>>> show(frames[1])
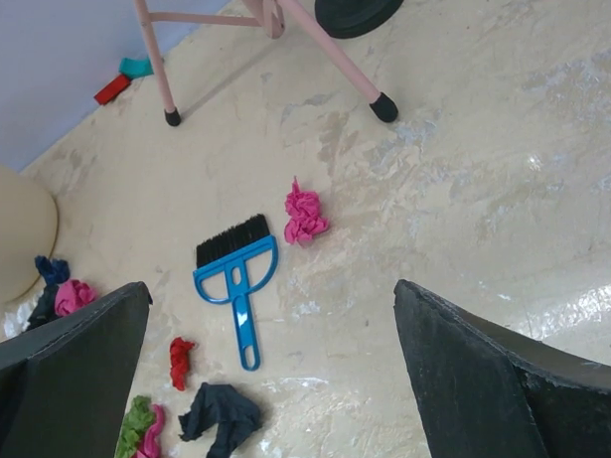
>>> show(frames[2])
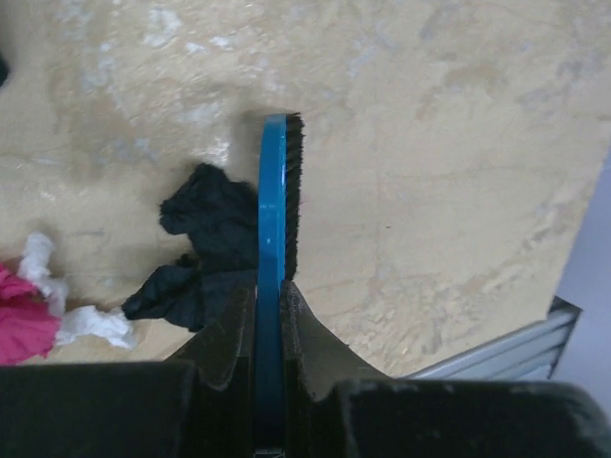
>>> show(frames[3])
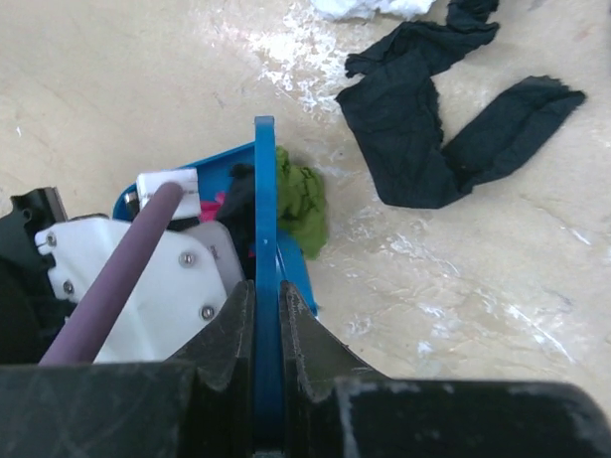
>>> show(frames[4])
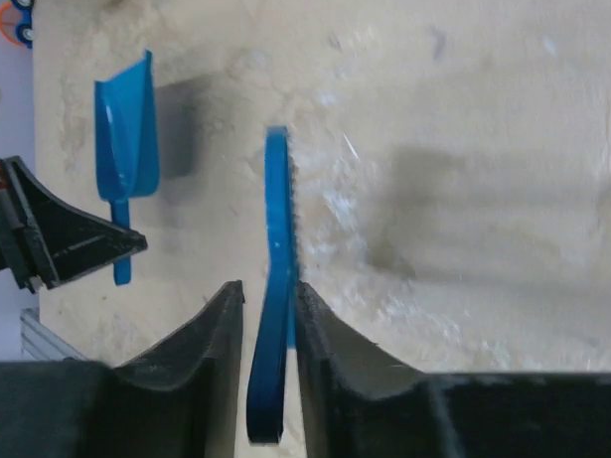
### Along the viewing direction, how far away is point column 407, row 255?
25.8 centimetres

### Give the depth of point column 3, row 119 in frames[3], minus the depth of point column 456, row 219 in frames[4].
11.6 centimetres

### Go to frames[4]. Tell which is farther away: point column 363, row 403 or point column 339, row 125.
point column 339, row 125

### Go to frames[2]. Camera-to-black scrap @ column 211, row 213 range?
20.4 centimetres

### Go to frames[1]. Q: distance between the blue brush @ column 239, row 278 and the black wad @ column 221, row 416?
13.7 centimetres

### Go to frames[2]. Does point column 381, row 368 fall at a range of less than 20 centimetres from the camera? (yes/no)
no

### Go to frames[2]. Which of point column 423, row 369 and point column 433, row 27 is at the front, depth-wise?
point column 433, row 27

